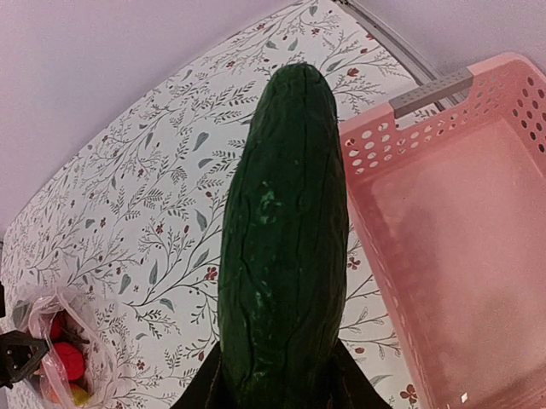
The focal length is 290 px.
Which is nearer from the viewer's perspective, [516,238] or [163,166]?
[516,238]

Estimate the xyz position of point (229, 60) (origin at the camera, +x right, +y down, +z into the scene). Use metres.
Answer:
(-0.072, -0.231, 0.428)

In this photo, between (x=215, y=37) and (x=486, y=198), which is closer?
(x=486, y=198)

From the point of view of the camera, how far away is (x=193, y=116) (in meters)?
0.41

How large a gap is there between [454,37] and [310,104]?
11.73 inches

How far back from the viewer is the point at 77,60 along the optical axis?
396 millimetres

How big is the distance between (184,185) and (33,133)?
43.6 cm

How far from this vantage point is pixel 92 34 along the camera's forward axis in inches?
14.59

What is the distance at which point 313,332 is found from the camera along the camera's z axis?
6.4 centimetres

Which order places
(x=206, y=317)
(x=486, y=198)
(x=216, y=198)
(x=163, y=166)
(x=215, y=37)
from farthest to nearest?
(x=215, y=37), (x=163, y=166), (x=216, y=198), (x=206, y=317), (x=486, y=198)

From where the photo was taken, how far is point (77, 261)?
42.1cm

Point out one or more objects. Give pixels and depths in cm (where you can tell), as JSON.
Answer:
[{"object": "pink mesh basket", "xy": [461, 256]}, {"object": "dark green fake cucumber", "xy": [286, 231], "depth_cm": 7.2}]

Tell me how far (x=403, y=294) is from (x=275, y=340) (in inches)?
7.95

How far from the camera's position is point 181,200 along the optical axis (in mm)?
361

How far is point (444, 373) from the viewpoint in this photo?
0.18 metres

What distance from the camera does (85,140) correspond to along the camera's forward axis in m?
0.55

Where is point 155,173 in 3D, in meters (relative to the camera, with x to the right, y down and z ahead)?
(-0.174, -0.043, 0.401)

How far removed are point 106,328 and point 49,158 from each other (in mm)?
452
